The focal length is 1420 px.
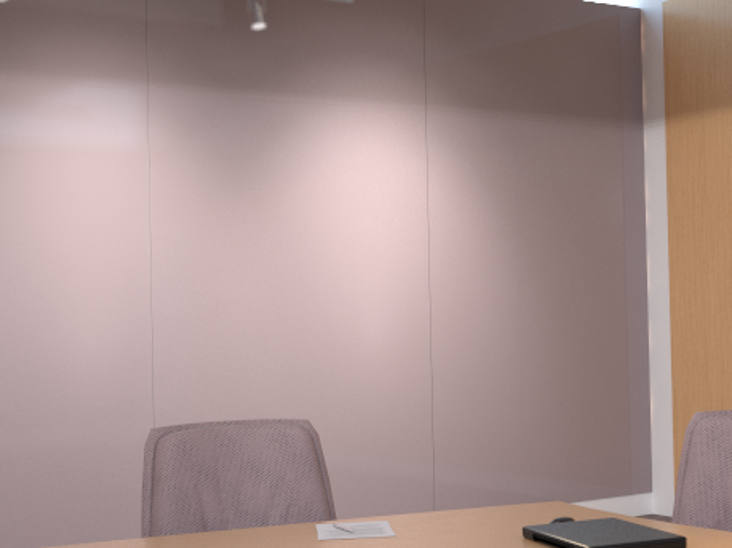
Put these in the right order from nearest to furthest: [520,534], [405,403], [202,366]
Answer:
[520,534], [202,366], [405,403]

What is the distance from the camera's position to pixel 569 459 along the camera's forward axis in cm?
803

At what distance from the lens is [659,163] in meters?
8.29

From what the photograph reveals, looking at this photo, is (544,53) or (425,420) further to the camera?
(544,53)

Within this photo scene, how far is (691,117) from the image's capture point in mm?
8040

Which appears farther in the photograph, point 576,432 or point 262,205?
point 576,432

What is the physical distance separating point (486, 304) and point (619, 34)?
1886mm

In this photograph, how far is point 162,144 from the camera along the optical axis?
6860mm

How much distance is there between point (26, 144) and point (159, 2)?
950mm

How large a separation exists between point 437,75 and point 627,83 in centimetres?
136

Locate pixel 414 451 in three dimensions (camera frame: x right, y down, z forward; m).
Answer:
(0.26, 0.94, 7.51)

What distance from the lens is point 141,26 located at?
683 cm

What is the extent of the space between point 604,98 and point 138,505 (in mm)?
3577

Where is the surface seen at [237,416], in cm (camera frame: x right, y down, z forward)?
(-62, 69, 700)

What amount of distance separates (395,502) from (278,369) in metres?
0.98

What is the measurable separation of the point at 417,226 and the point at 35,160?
80.0 inches

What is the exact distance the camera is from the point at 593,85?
8218 mm

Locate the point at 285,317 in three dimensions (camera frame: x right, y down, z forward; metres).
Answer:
(-0.40, 0.22, 7.15)

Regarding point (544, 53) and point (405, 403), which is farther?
point (544, 53)

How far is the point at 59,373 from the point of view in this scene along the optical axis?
259 inches

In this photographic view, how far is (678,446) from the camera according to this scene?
8136 mm

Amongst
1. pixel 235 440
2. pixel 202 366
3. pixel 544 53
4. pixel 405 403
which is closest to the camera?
pixel 235 440

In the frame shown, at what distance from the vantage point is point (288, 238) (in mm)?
7176
